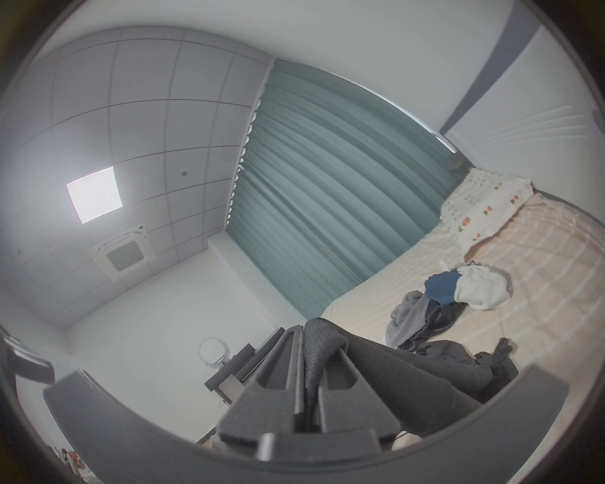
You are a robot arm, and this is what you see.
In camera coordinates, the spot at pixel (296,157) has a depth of 185.6 cm.
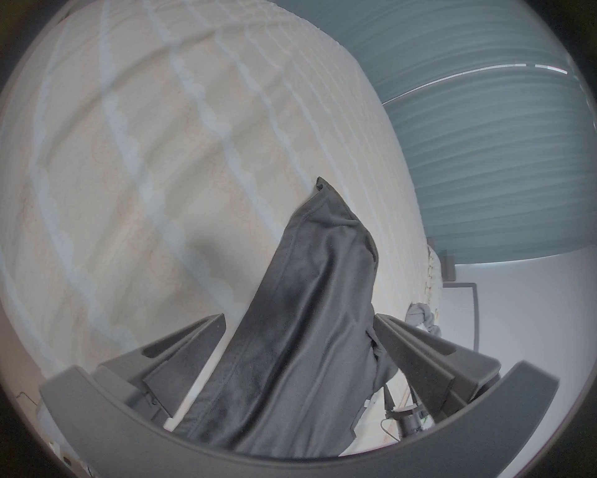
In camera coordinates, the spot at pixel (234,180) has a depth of 13.0 cm.
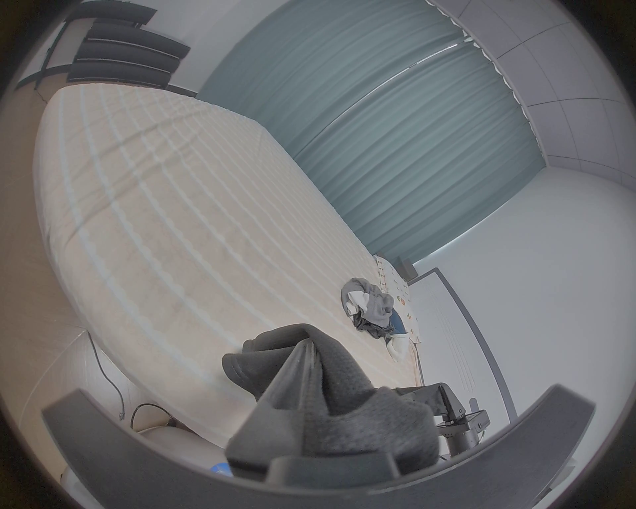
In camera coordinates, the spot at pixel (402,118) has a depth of 122.7 cm.
